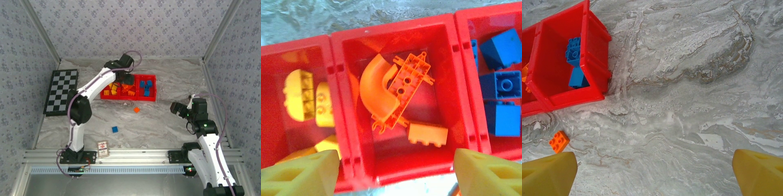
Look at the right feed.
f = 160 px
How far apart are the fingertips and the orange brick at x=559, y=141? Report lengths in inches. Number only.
11.0

